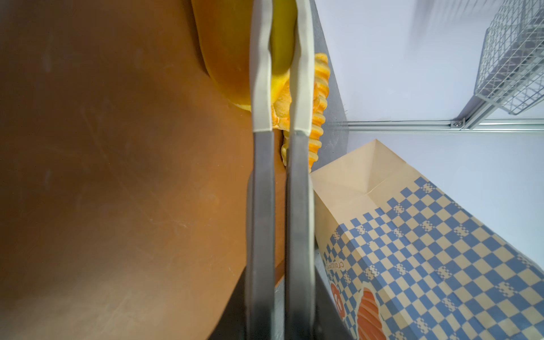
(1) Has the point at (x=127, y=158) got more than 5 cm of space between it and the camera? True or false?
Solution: true
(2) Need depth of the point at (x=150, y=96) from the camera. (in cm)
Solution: approx. 10.4 cm
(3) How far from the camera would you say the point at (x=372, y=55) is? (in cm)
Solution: approx. 46.7 cm
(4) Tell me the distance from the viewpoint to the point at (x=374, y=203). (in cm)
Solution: approx. 30.1 cm
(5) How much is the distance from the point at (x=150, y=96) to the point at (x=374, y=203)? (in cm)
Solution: approx. 31.1 cm
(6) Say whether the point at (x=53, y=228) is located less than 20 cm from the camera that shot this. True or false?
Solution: true
